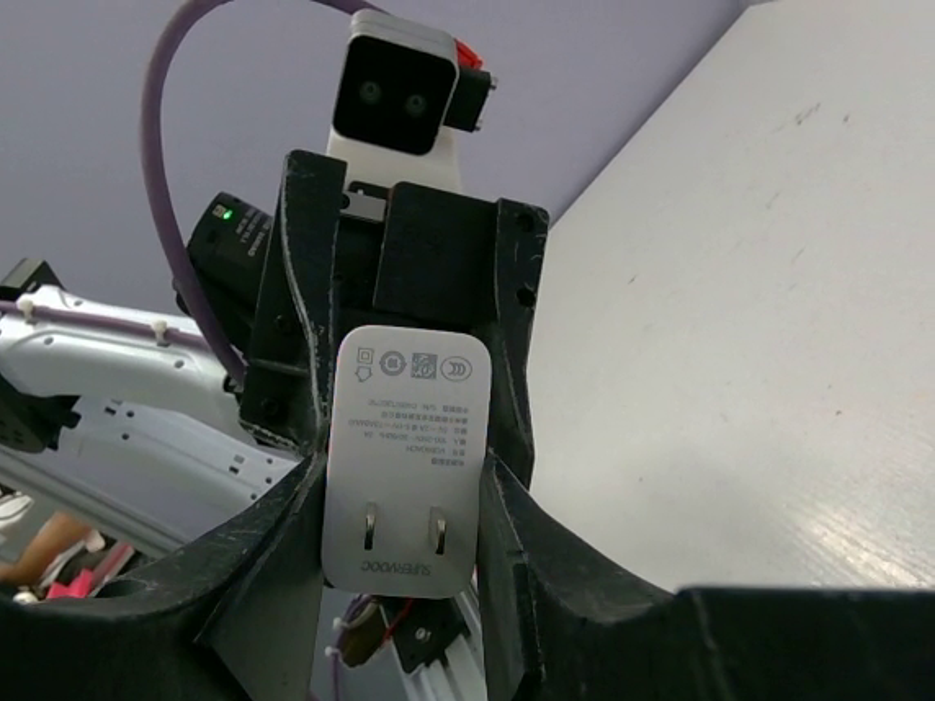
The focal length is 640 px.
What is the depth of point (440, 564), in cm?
12.8
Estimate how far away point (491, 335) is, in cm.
21.5
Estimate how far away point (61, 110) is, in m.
0.657
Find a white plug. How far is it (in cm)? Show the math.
Location: (414, 388)
Edge pixels: (394, 594), (417, 331)
Span in pixels = sqrt((417 - 394)^2 + (594 - 331)^2) = 264 px
Real span ≈ 5.3 cm
Distance from the camera = focal length * real span / span in pixels = 640 * 5.3 / 264 = 12.8 cm
